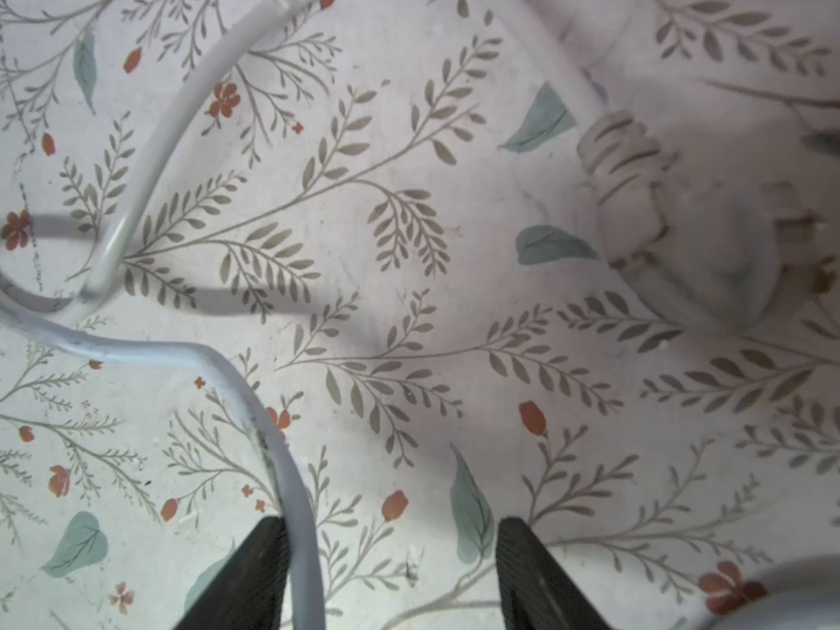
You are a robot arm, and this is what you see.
1. In this wrist-cam shot, is the blurred pale plug at (x=702, y=255) on the left or the right side of the fingers?
right
2. Looking at the wrist camera feed, what's the up/down separation between the blurred pale plug at (x=702, y=255) and the gripper's pointing line, in meters? Count up as positive.
0.064
